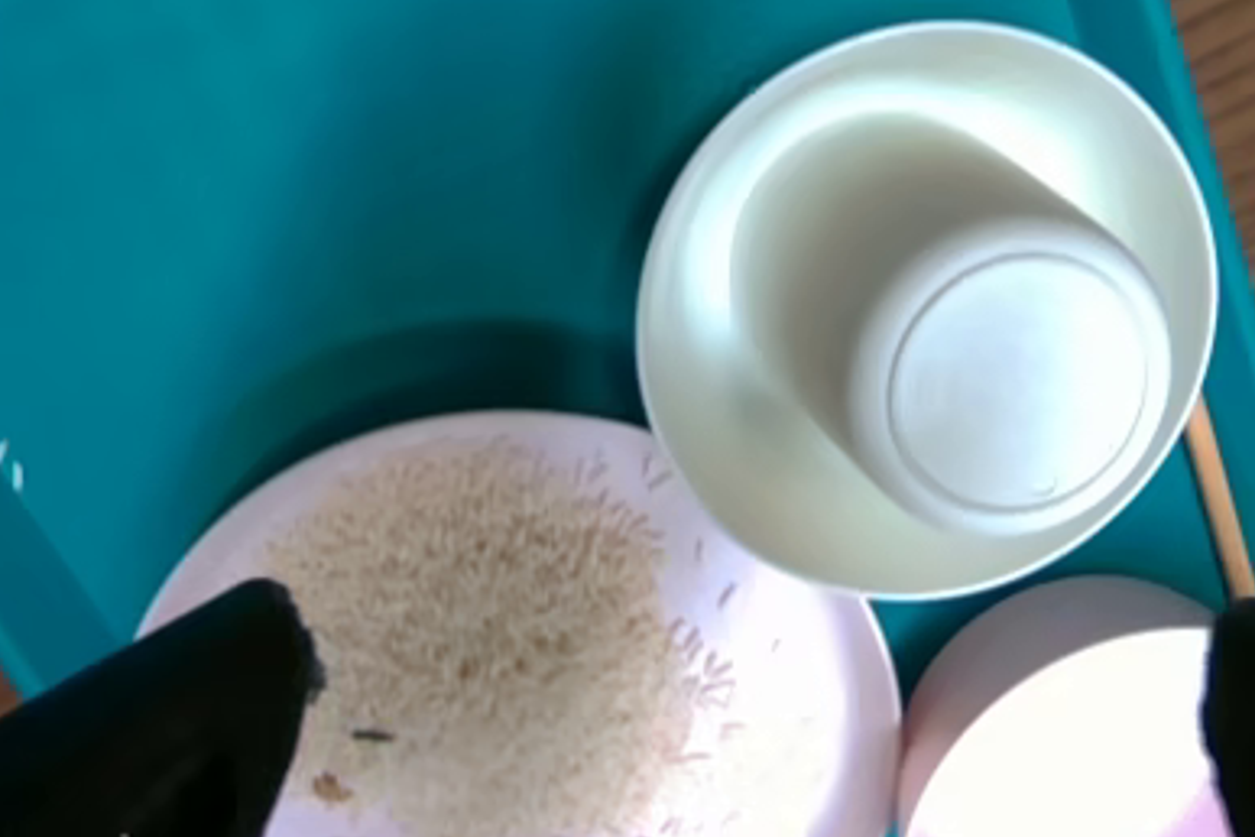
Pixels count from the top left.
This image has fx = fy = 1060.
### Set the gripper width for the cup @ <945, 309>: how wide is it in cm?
about 5.5 centimetres

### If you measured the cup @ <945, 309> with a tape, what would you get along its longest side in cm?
about 8.3 centimetres

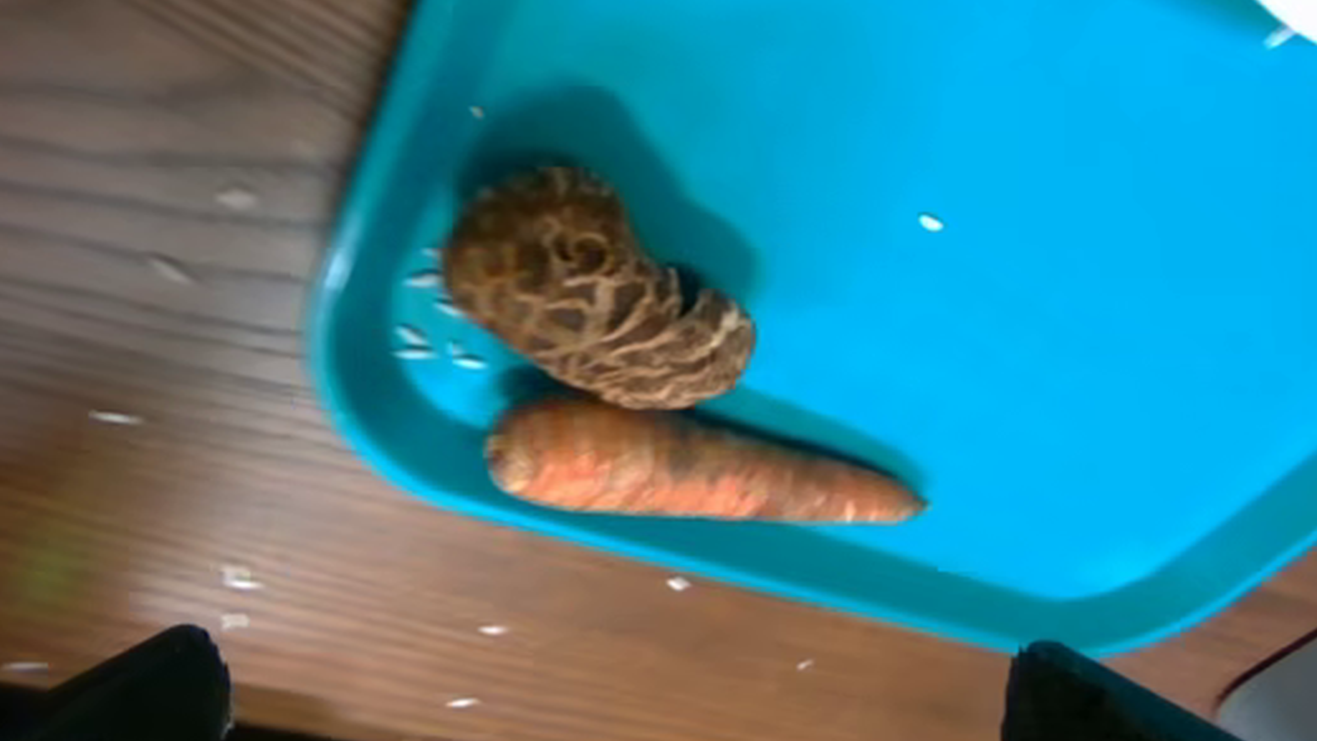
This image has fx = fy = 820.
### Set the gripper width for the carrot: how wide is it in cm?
about 2.2 centimetres

